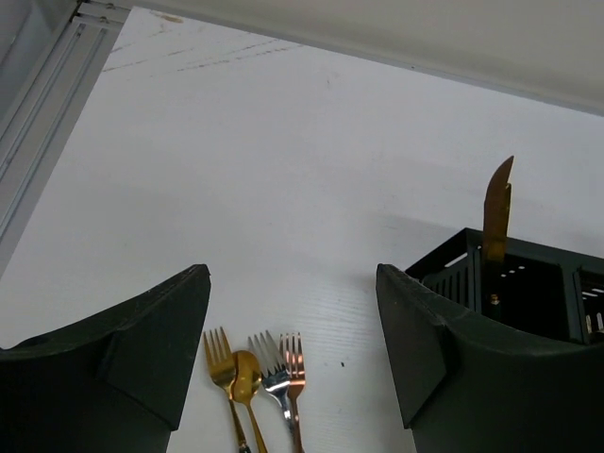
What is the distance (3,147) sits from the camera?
0.42m

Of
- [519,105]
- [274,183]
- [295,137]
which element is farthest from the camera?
[519,105]

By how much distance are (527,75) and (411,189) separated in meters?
0.31

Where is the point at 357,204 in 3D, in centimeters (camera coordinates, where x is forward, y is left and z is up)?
(45.1, -6.4, 3.3)

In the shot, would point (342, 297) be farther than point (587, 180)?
No

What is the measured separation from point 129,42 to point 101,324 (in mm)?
525

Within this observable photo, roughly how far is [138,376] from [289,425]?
29.5 centimetres

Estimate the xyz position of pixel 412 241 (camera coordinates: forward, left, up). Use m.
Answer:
(0.444, -0.130, -0.011)

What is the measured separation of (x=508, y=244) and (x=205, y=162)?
13.04 inches

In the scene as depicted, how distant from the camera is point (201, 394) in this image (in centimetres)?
34.2

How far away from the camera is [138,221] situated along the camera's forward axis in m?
0.40

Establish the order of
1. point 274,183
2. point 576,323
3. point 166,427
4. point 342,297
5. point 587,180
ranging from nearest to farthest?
point 166,427, point 576,323, point 342,297, point 274,183, point 587,180

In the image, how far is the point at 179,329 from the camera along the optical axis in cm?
11.5

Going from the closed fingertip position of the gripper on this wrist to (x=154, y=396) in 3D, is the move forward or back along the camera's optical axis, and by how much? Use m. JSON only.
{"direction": "back", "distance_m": 0.053}

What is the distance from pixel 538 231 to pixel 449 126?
18.6 centimetres

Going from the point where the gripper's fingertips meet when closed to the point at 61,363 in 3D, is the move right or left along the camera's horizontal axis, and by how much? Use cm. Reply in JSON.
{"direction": "left", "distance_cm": 3.5}

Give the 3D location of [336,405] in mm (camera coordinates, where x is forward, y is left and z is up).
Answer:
(358, -31, -169)

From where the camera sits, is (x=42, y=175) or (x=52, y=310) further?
(x=42, y=175)

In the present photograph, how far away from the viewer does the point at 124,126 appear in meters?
0.44

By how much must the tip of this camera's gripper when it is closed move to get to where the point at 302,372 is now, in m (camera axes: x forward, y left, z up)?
(0.209, -0.004, -0.120)

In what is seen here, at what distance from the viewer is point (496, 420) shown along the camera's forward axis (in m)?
0.06

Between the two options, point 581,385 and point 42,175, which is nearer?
point 581,385

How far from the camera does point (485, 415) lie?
0.206 feet

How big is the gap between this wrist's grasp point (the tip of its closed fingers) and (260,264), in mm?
256

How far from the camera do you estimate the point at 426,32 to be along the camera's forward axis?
54.1cm

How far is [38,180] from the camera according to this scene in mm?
407

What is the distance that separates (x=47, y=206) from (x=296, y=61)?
367mm
